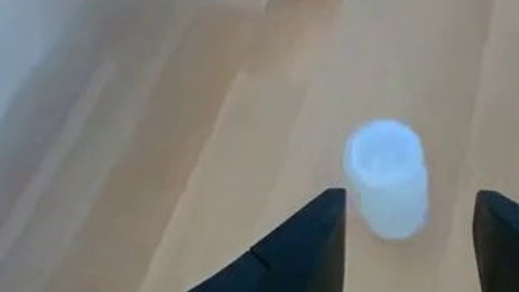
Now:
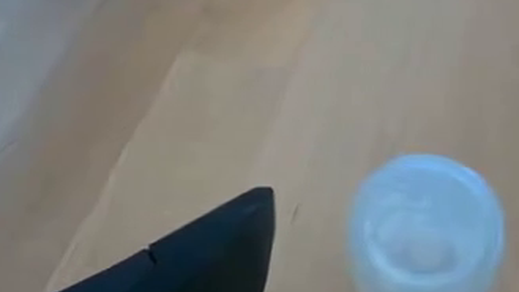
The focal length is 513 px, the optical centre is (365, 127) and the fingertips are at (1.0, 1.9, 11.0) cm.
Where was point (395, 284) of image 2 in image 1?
[369, 188]
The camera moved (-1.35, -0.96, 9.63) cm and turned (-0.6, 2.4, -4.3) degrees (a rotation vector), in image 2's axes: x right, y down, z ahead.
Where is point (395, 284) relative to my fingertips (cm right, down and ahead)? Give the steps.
Match in image 1: (369, 188)
Lens distortion: small
Corrected for the turn = (369, 188) rotated by (0.6, -2.4, 4.3) degrees = (343, 182)
Shift in y = 182 - 284 = -102 px
Pixels from centre = 182 - 127 = 55 px
Depth = (focal length · move down - pixels from centre · move ahead) / shift = (513 · (-0.96) - 55 · 9.63) / (-102) = (-492.48 - 529.65) / (-102) = -1022.13 / (-102) = 10.0 cm
Right of the camera = (x - centre x) · depth / focal length = (395 - 365) · 10.0 / 513 = 0.6 cm
Down from the camera = (y - centre y) · depth / focal length = (284 - 127) · 10.0 / 513 = 3.1 cm
Offset = (right, down, depth) - fingertips = (0.6, 3.1, 10.0) - (1.0, 1.9, 11.0) = (-0.4, 1.2, -1.0) cm
Between the fingers? yes
